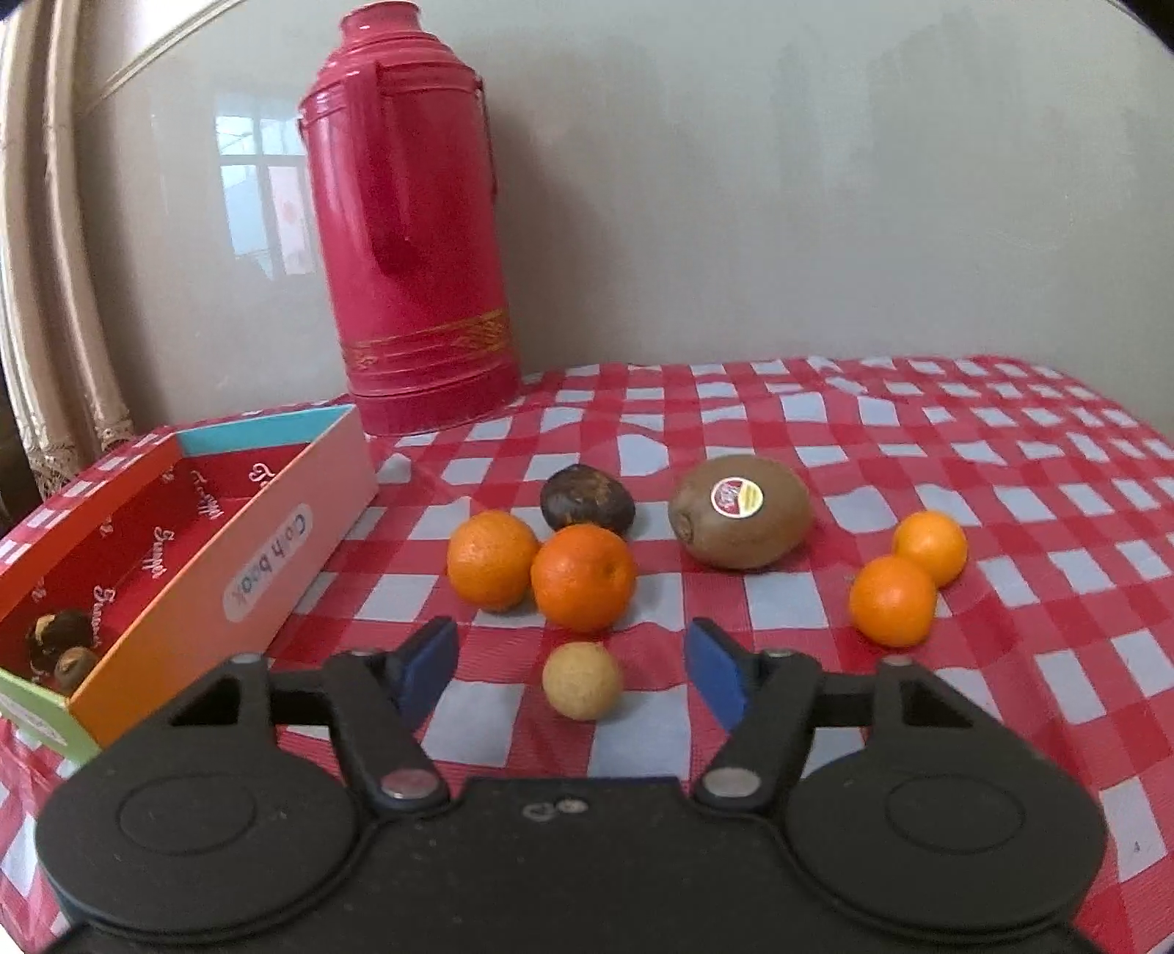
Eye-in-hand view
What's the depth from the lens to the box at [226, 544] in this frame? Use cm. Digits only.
17.9
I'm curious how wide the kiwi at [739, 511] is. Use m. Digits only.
0.057
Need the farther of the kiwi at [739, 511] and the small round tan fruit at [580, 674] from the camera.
kiwi
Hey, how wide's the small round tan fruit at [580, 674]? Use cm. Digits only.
2.4
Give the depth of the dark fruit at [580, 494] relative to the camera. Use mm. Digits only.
243
